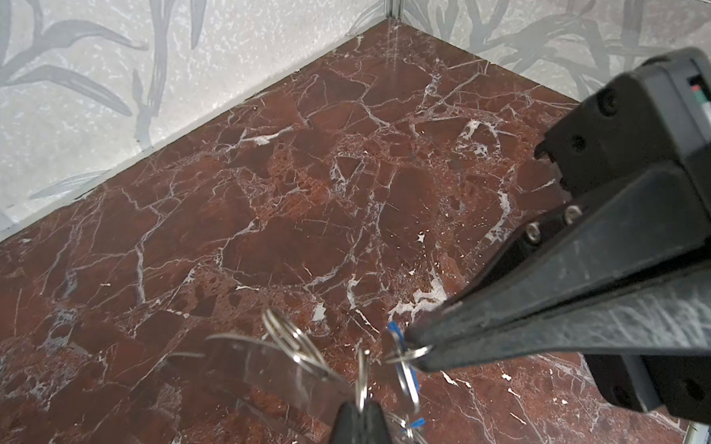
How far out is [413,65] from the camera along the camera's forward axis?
70.1 centimetres

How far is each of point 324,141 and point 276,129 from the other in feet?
0.279

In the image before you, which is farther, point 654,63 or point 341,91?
point 341,91

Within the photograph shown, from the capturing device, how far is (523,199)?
1.661ft

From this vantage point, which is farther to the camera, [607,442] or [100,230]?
[100,230]

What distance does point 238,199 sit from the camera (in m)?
0.512

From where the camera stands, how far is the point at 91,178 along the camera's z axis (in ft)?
1.790

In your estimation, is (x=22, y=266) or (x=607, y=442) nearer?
(x=607, y=442)

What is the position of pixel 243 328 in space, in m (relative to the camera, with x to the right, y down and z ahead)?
(-0.123, 0.109, 0.407)

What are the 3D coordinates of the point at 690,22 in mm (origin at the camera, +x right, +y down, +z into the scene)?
(489, -273, 522)

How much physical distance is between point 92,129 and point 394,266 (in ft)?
1.538

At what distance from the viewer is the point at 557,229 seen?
0.421 feet

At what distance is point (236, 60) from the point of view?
2.108 feet

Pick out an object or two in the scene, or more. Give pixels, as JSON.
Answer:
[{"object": "faint flat sheet", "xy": [271, 370]}]

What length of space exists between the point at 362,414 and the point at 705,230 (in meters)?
0.096

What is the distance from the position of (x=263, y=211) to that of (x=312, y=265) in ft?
0.350

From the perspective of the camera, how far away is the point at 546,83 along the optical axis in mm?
712

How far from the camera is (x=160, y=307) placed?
423mm
